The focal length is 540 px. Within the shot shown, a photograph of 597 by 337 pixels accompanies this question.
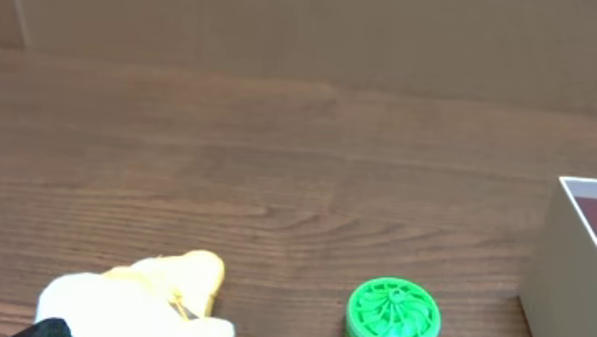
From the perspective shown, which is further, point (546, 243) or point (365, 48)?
point (365, 48)

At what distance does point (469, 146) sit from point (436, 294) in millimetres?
212

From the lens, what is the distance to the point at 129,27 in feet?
2.040

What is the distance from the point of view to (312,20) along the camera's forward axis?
581 millimetres

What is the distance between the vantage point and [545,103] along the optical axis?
1.925ft

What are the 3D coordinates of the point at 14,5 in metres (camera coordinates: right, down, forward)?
(-0.325, -0.187, 0.632)

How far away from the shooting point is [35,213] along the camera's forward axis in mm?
396

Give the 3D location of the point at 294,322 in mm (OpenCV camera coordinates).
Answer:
(-2, 90, 317)

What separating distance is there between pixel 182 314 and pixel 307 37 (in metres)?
0.396

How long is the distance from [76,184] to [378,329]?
0.268 m

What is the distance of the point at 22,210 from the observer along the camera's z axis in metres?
0.397

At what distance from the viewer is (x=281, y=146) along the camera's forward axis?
19.40 inches

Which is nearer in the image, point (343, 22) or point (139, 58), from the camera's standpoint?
point (343, 22)

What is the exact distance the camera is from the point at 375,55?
59.1 cm

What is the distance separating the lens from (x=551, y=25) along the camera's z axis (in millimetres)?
542

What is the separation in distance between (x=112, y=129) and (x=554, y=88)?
1.527 feet

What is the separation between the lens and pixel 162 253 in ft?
1.196

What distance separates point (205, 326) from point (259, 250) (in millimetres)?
118

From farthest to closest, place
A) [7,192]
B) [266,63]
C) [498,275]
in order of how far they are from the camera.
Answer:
1. [266,63]
2. [7,192]
3. [498,275]

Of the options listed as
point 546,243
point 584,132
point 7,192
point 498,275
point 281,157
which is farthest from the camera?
point 584,132

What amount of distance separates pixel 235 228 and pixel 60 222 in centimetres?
12.2

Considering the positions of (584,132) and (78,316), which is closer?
(78,316)

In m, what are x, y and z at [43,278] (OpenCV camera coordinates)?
(-0.156, 0.067, 0.342)
